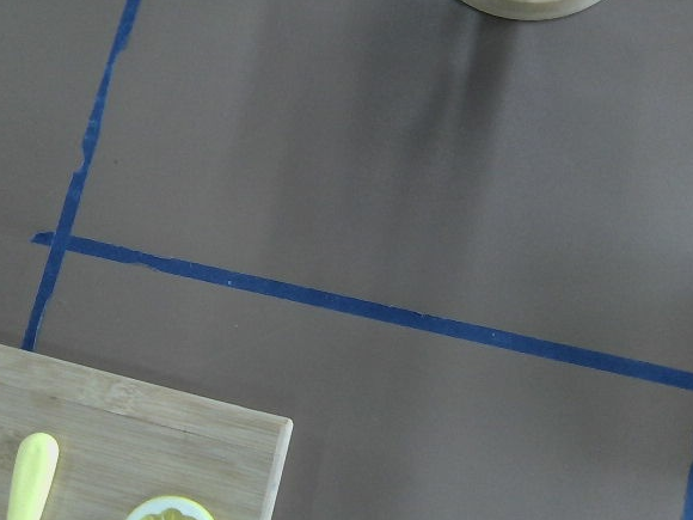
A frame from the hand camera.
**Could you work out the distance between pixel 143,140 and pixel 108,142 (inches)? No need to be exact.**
1 inch

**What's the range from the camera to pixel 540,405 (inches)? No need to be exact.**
12 inches

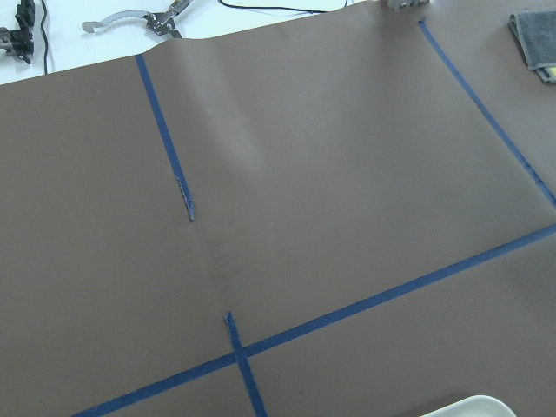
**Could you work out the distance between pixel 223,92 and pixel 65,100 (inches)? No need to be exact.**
7 inches

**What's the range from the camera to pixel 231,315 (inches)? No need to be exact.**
15 inches

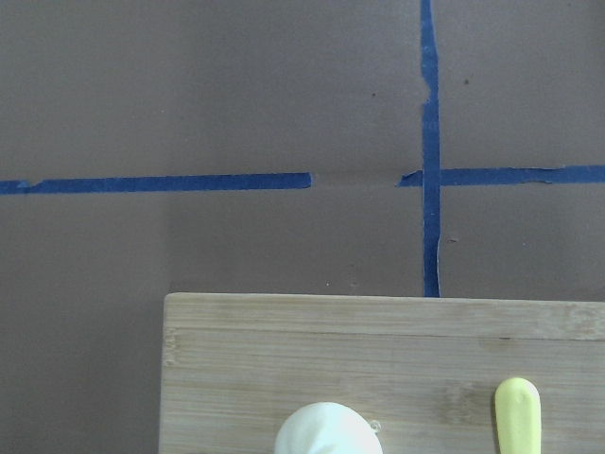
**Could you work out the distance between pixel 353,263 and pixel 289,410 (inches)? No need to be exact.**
4 inches

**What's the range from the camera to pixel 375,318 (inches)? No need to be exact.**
10 inches

